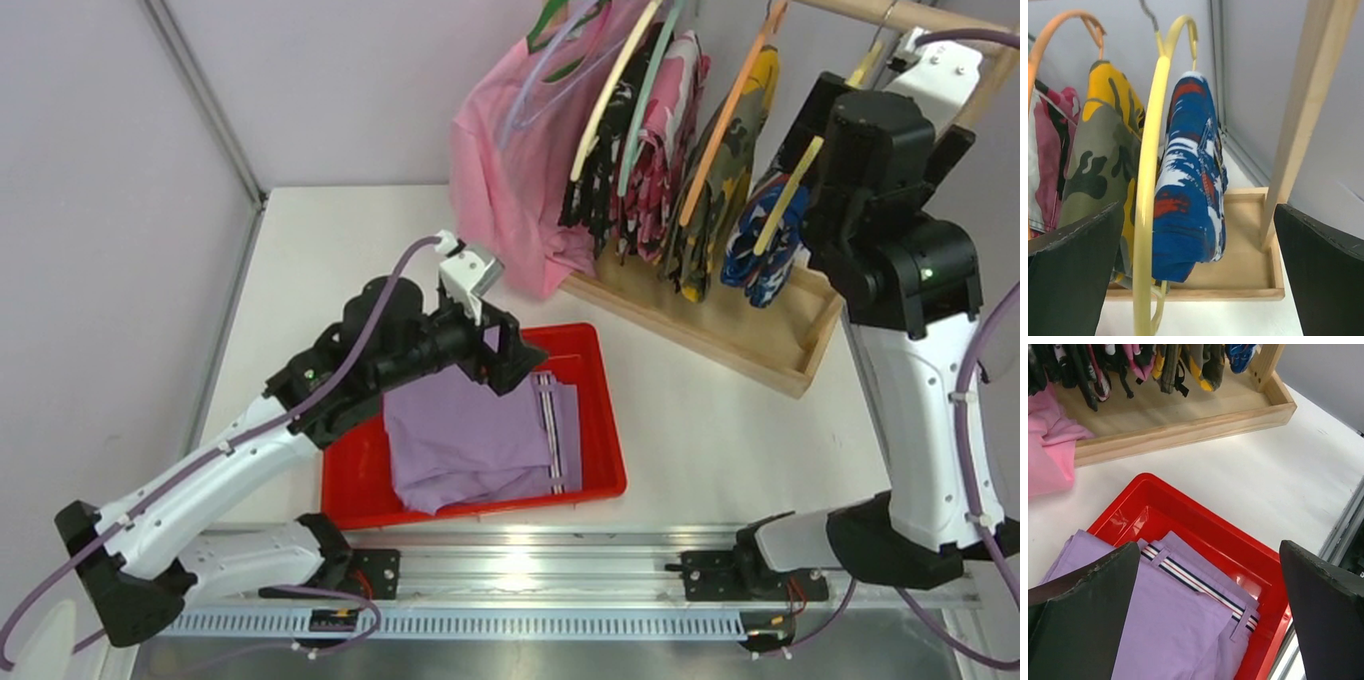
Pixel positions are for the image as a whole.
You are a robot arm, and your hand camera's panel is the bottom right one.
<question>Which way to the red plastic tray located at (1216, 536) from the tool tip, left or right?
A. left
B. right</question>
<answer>B.</answer>
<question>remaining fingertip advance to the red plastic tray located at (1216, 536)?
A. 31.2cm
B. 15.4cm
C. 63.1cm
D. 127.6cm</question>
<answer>B.</answer>
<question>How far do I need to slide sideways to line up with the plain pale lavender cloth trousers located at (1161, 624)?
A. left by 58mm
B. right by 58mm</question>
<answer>A.</answer>
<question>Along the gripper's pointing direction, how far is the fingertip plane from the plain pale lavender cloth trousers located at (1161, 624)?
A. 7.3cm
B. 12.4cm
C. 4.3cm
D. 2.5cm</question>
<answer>D.</answer>
